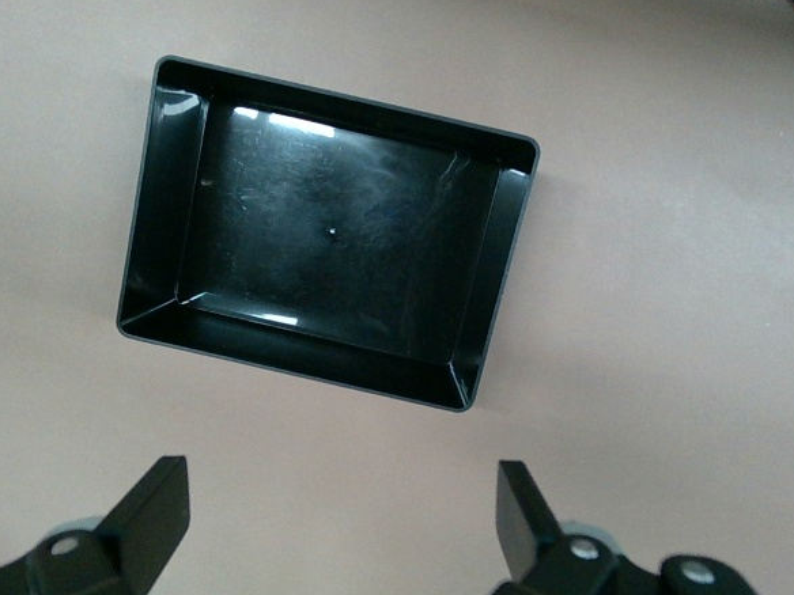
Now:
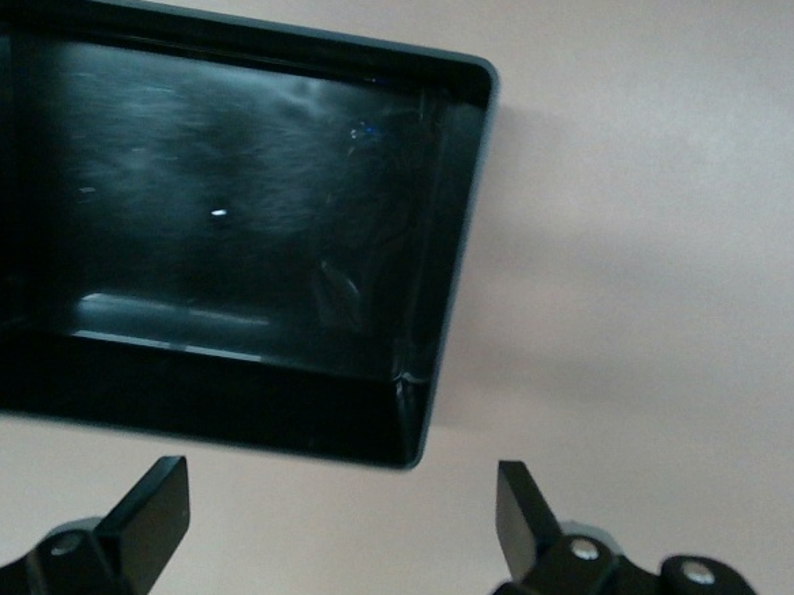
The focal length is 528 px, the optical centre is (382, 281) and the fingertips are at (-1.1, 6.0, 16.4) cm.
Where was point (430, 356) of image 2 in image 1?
[478, 347]
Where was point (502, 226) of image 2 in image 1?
[531, 257]
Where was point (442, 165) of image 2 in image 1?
[492, 210]
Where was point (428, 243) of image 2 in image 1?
[479, 264]
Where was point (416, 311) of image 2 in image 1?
[470, 311]
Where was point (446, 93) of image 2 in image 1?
[498, 160]
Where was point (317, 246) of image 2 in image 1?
[400, 259]
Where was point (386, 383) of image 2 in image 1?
[442, 366]
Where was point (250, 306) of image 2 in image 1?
[346, 300]
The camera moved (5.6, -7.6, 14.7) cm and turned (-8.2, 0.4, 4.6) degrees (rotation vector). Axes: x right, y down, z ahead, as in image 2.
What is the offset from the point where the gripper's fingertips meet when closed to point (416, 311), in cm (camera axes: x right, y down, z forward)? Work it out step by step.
Same point in image 1: (470, 311)
Lens distortion: small
Corrected for the turn = (470, 311) rotated by (8.2, -0.4, -4.6) degrees = (466, 228)
Shift in y = 228 - 311 = -83 px
Pixels from centre = 228 - 281 = -53 px
Depth = (focal length * move down - pixels from centre * move ahead) / shift = (528 * (-7.6) - (-53) * 14.7) / (-83) = (-4012.8 - (-779.1)) / (-83) = -3233.7 / (-83) = 39.0 cm
Right of the camera = (x - centre x) * depth / focal length = (416 - 382) * 39.0 / 528 = 2.5 cm
Down from the camera = (y - centre y) * depth / focal length = (311 - 281) * 39.0 / 528 = 2.2 cm
From the fingertips = (right, down, depth) - fingertips = (2.5, 2.2, 39.0) - (-1.1, 6.0, 16.4) = (3.6, -3.8, 22.6) cm
Would closing now pinch that exact spot? no
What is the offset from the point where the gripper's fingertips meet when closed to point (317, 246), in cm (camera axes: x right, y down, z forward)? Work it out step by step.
Same point in image 1: (400, 259)
Lens distortion: small
Corrected for the turn = (400, 259) rotated by (8.2, -0.4, -4.6) degrees = (392, 181)
Shift in x = 392 - 317 = 75 px
Pixels from centre = 392 - 382 = 10 px
Depth = (focal length * move right - pixels from centre * move ahead) / shift = (528 * 5.6 - 10 * 14.7) / 75 = (2956.8 - 147) / 75 = 2809.8 / 75 = 37.5 cm
Right of the camera = (x - centre x) * depth / focal length = (317 - 382) * 37.5 / 528 = -4.6 cm
Down from the camera = (y - centre y) * depth / focal length = (246 - 281) * 37.5 / 528 = -2.5 cm
From the fingertips = (right, down, depth) - fingertips = (-4.6, -2.5, 37.5) - (-1.1, 6.0, 16.4) = (-3.5, -8.5, 21.1) cm
Would closing now pinch that exact spot? no
